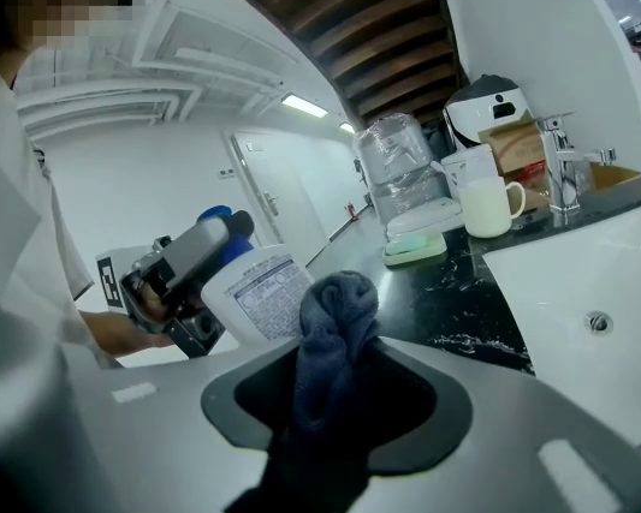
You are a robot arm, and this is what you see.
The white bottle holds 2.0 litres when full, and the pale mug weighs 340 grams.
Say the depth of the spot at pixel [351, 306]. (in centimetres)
9.6
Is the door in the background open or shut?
The door looks shut.
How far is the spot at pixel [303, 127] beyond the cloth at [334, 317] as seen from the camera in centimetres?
301.5
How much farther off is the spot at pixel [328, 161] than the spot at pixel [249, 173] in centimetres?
157.7
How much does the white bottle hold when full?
The white bottle holds 2.0 litres when full.
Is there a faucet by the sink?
Yes, there is a shiny metal faucet by the sink.
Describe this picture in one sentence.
A gripper holds a dark blue cloth near a dark countertop with a white sink, a mug and other items, while a person on the left holds a device beside a white bottle with a blue top.
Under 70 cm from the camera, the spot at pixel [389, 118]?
No
